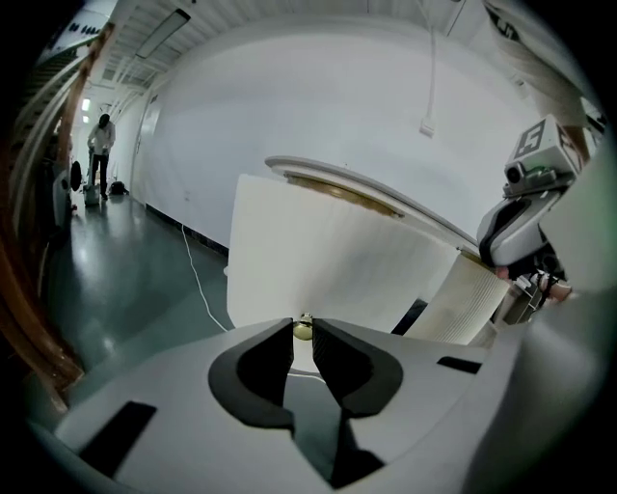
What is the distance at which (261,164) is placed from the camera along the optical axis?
0.902 metres

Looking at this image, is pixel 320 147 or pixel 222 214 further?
pixel 222 214

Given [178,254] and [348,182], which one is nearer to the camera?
[348,182]

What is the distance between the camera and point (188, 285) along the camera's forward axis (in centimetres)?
79.5

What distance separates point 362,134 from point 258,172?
2.332ft

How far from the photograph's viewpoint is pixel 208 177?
104.1 centimetres

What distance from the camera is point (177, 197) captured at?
47.34 inches

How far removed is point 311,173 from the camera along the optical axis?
0.916ft

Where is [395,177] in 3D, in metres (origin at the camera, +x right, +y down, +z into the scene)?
(0.510, -0.410, 0.719)

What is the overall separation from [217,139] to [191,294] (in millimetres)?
1217

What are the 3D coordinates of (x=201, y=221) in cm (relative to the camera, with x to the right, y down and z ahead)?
(-100.2, -24.8, 117.8)

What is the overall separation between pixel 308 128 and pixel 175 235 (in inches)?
61.52

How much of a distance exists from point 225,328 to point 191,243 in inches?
38.58

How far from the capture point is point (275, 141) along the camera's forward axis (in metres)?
0.837

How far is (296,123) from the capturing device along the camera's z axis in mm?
771

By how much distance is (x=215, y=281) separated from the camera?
35.69 inches

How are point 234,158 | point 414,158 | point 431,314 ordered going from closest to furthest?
point 431,314 → point 414,158 → point 234,158

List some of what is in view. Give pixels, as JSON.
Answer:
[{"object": "small brass knob", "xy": [303, 328]}]
